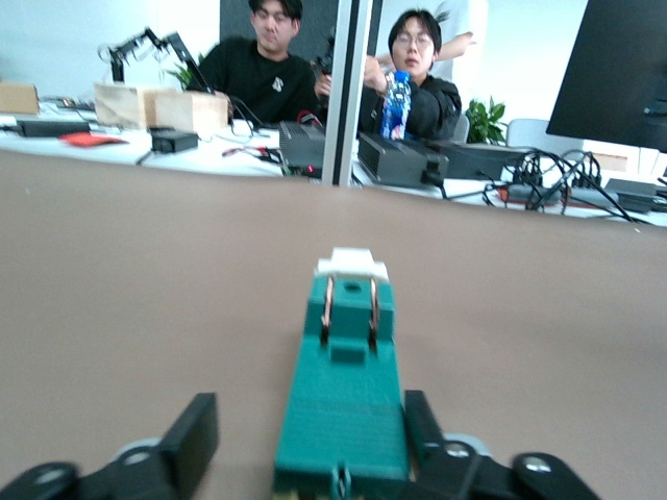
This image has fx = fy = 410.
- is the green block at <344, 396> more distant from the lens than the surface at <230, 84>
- nope
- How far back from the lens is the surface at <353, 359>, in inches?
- 6.5 in
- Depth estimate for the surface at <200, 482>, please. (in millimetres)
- 143 mm
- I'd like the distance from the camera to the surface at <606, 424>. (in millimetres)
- 193 mm
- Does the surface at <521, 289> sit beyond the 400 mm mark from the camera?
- nope
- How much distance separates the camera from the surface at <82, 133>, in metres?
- 0.767 m
